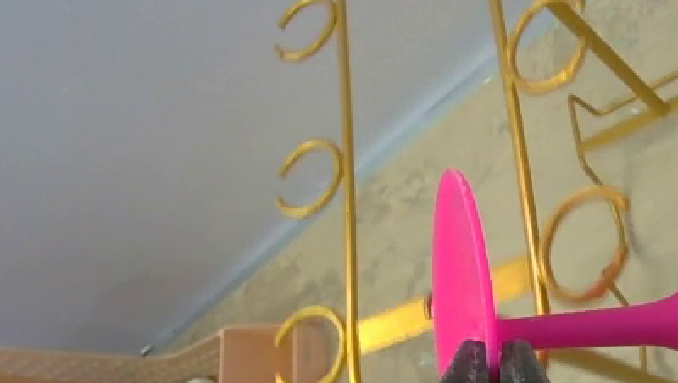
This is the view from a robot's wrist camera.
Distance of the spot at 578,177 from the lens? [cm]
61.8 centimeters.
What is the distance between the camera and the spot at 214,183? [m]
About 0.871 meters.
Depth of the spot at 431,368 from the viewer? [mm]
Roughly 678 millimeters from the viewpoint.
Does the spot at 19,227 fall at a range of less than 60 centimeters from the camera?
No
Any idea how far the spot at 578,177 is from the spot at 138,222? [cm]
About 51.7 centimeters apart.
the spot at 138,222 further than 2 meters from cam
No
